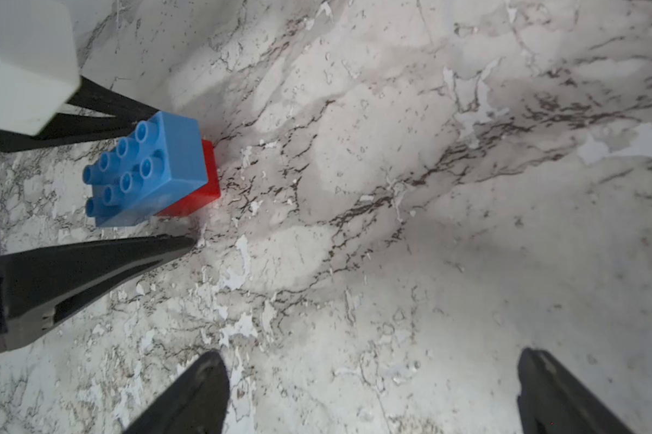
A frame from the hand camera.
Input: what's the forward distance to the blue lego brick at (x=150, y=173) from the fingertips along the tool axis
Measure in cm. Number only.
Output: 8
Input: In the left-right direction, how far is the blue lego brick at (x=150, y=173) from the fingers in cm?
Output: left 10
